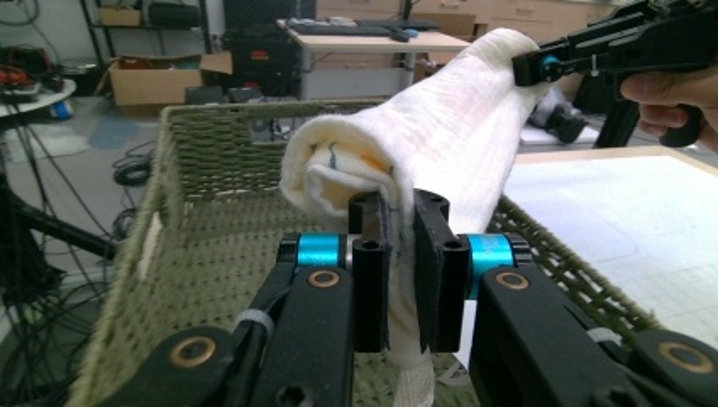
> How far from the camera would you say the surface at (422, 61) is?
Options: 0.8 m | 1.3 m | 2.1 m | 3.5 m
2.1 m
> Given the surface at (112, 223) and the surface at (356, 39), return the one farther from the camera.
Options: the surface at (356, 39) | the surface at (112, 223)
the surface at (356, 39)
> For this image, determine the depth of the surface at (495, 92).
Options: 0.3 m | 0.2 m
0.3 m
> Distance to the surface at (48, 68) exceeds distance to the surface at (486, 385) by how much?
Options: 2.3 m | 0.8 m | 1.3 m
2.3 m
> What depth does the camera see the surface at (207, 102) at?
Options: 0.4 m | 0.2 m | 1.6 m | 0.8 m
1.6 m
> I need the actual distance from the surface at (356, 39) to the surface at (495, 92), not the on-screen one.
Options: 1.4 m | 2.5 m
1.4 m
